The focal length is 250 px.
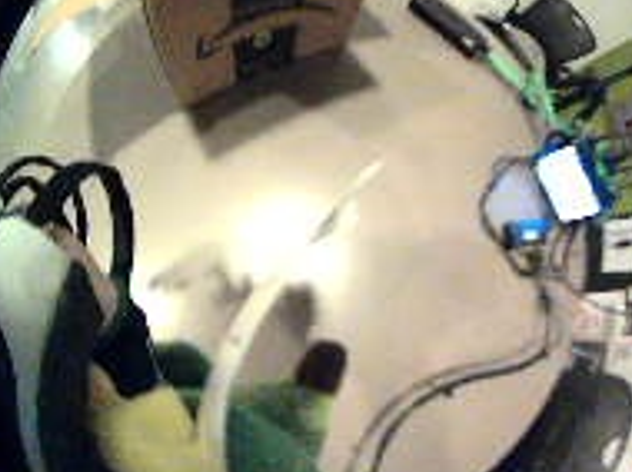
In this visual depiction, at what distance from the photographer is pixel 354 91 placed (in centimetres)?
27.7

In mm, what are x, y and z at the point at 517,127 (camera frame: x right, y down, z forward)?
(325, -183, 307)

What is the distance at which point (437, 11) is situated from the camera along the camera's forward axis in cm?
28.6

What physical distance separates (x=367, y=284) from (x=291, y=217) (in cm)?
10.0

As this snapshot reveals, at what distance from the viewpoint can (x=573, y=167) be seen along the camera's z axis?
0.746 ft

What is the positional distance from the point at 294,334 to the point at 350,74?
12.07 inches

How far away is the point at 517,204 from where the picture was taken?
290 millimetres

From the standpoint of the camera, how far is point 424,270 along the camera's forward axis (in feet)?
0.843

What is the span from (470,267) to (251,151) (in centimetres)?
28.1

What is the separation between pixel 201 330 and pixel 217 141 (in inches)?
7.38

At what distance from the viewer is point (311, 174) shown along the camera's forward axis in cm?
25.4

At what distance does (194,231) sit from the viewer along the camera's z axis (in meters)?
0.233

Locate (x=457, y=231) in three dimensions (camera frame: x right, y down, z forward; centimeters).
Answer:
(16.7, -0.5, 26.9)

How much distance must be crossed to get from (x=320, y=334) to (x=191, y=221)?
0.538 ft

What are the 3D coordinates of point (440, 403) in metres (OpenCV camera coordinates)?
(0.137, 0.203, 0.238)

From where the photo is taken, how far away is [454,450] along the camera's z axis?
0.225 metres

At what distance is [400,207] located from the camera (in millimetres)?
264

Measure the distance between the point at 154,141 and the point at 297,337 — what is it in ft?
0.831
